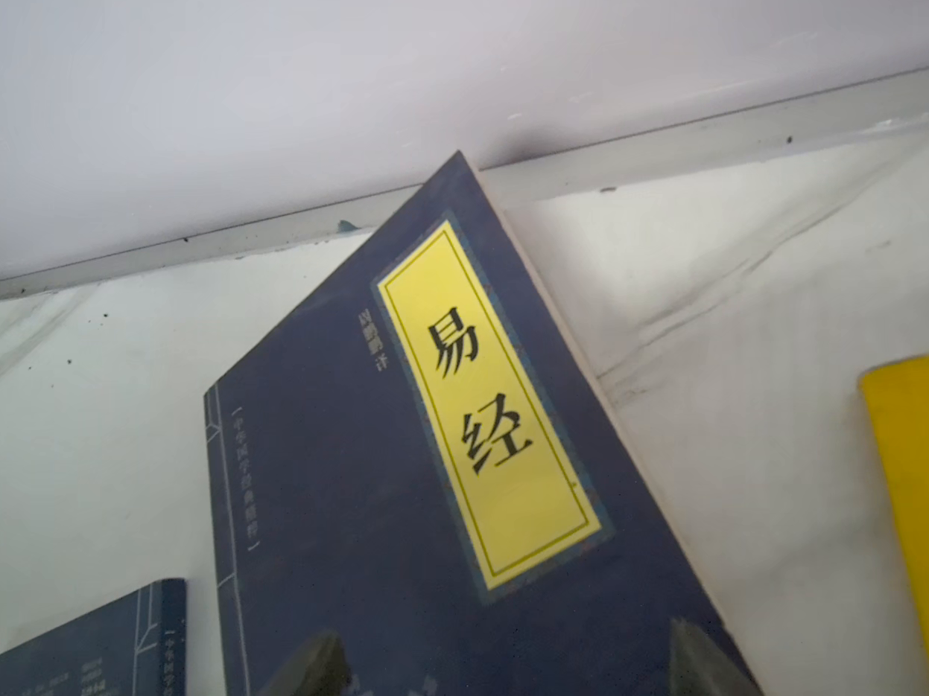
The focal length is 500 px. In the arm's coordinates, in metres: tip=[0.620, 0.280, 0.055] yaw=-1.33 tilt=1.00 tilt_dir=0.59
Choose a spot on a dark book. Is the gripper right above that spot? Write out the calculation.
Dark book: pixel (440, 517)
Where the gripper would land: (526, 651)
Error right in the image ~ -0.021 m
Error up in the image ~ 0.028 m
Image right, in the arm's axes = (cos(yaw), sin(yaw)) = (cos(-1.33), sin(-1.33)) = (0.238, -0.971)
Image up, in the arm's axes = (-sin(yaw), cos(yaw)) = (0.971, 0.238)
Move = error right * image right + error up * image up = -0.021 * (0.238, -0.971) + 0.028 * (0.971, 0.238) = (0.022, 0.027) m
Target = tip + move = (0.620, 0.280) + (0.022, 0.027) = (0.642, 0.307) m
Distance to move = sqrt(0.022**2 + 0.027**2) = 0.035 m
Lined up (within 0.02 m)? 0.035 >= 0.02, so no
